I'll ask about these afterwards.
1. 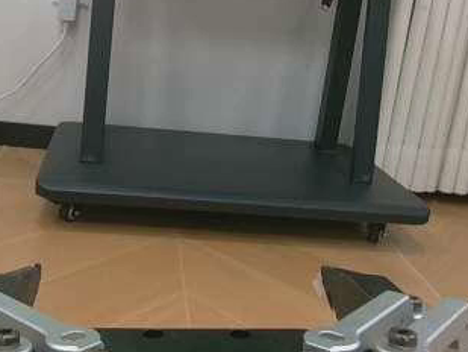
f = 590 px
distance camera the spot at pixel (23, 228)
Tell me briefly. Depth: 980 millimeters.
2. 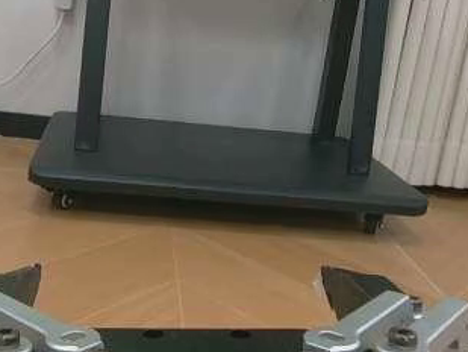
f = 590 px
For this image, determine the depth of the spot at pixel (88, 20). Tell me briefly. The spot at pixel (88, 20) sits about 1031 millimeters away.
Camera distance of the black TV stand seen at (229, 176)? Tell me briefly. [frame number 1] 1125 millimeters or so.
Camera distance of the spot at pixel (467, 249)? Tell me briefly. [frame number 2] 1139 millimeters from the camera.
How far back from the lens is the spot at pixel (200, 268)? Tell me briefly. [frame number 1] Approximately 948 millimeters.
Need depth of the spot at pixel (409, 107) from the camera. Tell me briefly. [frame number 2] Depth: 1325 millimeters.
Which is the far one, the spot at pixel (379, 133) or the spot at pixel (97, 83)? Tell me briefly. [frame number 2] That would be the spot at pixel (379, 133).
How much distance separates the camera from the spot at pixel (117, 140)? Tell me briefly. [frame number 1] The depth is 1239 millimeters.
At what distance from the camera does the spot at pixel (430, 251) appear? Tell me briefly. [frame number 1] 1158 millimeters.
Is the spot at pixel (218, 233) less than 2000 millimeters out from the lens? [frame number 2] yes
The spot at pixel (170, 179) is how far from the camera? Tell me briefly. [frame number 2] Around 999 millimeters.
